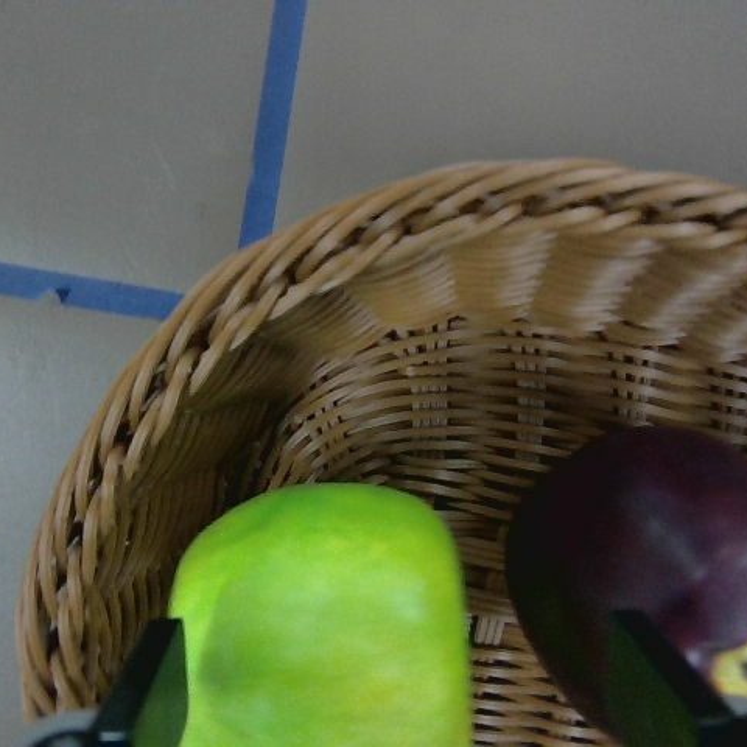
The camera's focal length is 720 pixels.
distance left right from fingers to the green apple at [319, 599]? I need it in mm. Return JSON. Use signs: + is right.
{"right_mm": -16}

